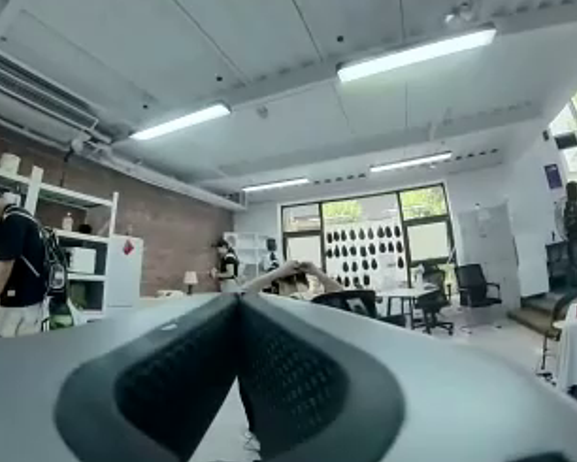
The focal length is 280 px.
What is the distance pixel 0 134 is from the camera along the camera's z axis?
7.024 feet

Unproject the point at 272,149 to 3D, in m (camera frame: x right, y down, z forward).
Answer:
(-0.234, -1.244, 4.300)

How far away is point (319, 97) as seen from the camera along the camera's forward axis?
2919 millimetres

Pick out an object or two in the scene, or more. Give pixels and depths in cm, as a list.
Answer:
- person [17,263]: 124.3 cm

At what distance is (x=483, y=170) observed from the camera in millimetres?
5100

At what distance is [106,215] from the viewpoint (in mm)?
3143

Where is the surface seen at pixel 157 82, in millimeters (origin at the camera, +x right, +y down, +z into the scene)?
(-1298, -1448, 2370)

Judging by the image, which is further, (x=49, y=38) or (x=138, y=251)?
(x=138, y=251)

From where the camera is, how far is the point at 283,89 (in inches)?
95.77

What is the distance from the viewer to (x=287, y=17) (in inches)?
69.14

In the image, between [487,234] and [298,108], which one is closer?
[298,108]

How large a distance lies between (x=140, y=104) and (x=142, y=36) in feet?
3.700

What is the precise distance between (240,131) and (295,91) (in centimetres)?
136.1

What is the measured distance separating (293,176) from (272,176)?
391 mm

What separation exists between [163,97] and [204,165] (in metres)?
2.147

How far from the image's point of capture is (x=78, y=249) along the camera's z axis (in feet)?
8.685

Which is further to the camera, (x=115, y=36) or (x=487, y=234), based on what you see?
(x=487, y=234)

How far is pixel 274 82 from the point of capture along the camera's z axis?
8.082 feet
